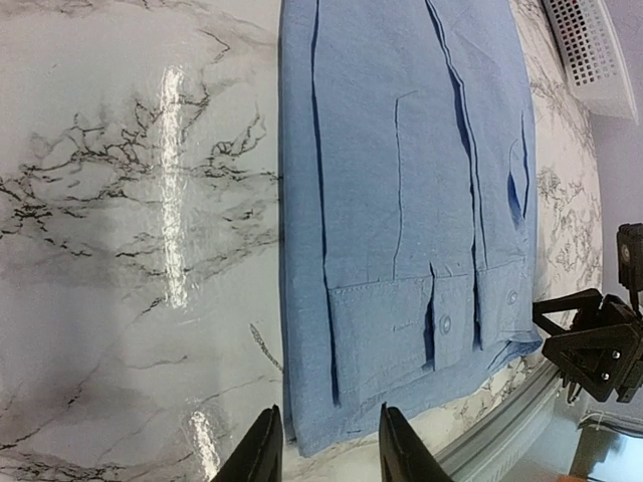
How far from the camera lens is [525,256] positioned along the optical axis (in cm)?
24.8

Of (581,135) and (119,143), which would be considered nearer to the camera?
(119,143)

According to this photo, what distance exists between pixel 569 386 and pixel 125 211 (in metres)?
0.607

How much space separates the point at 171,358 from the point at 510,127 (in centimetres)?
29.2

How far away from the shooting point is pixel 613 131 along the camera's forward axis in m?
0.485

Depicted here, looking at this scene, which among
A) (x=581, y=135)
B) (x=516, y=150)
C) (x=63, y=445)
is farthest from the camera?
(x=581, y=135)

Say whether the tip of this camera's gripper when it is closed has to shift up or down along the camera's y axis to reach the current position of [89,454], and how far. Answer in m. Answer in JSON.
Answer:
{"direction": "down", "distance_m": 0.029}

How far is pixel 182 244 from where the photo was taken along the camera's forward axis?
0.394 ft

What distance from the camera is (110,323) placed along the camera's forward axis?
10.4cm

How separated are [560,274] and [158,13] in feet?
1.470

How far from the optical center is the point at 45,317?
3.54 inches

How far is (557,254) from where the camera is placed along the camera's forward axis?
0.340 meters

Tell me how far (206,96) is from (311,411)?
0.472ft

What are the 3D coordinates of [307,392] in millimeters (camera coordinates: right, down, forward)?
(-9, 64, 141)

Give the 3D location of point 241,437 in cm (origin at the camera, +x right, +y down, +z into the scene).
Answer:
(-3.9, 8.5, 13.2)

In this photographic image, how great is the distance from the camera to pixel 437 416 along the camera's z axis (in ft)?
0.691

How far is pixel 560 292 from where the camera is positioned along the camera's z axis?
1.146 ft

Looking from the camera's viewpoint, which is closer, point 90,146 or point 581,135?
point 90,146

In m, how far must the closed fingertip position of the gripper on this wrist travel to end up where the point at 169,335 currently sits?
0.069

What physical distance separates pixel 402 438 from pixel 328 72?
0.152 metres

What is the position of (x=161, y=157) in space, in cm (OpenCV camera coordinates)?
(-6.3, -3.4, 11.4)

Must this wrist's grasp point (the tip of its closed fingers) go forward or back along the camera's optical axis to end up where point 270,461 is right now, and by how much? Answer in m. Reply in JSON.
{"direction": "back", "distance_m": 0.018}

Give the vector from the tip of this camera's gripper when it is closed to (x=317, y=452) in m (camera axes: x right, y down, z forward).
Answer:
(-0.006, 0.052, 0.060)

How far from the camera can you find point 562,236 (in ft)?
1.148

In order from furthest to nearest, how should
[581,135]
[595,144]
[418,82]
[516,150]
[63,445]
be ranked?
1. [595,144]
2. [581,135]
3. [516,150]
4. [418,82]
5. [63,445]

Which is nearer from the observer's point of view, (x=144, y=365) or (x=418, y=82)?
(x=144, y=365)

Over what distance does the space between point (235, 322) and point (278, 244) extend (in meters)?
0.037
